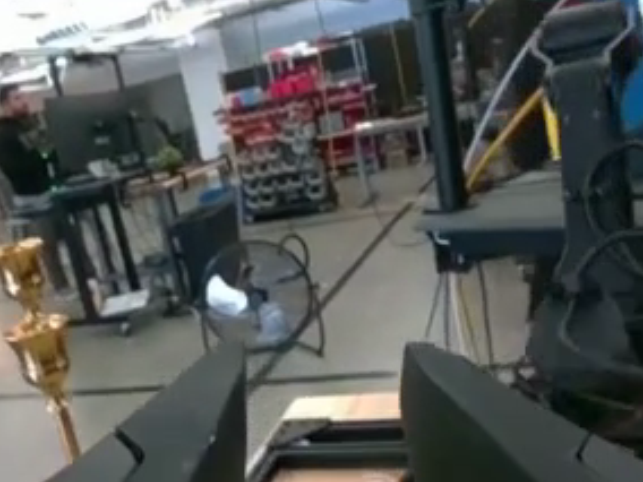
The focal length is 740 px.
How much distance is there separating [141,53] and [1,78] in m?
1.167

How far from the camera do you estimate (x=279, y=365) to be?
350.7 centimetres

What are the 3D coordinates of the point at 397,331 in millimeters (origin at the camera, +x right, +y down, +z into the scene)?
(356, 439, 3601)

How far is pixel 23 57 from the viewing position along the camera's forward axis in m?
5.723

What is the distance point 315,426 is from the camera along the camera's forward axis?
0.850 meters

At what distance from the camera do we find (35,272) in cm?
40.9

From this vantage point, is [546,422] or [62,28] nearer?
[546,422]

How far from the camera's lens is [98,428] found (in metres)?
3.147

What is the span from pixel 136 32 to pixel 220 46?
67.8 cm

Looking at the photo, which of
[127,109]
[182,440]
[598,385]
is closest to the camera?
[182,440]

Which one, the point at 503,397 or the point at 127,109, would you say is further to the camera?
the point at 127,109

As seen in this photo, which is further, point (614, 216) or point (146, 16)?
point (146, 16)

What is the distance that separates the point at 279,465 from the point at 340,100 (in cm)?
525.9

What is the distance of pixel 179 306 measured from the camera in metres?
4.679

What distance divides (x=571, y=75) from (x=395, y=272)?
3.993 m

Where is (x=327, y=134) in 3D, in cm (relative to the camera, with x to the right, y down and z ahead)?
(2.7, -84.4, 586.1)

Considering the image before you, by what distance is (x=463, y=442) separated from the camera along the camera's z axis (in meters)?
0.084

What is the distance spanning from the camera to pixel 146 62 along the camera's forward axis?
5.795 m

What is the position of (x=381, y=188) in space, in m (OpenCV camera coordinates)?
(0.476, -0.431, 6.153)

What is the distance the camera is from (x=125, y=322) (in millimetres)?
4557

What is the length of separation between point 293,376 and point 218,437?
130.09 inches

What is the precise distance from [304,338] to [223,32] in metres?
3.109

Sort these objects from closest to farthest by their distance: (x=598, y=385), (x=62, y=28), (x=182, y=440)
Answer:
(x=182, y=440) < (x=598, y=385) < (x=62, y=28)
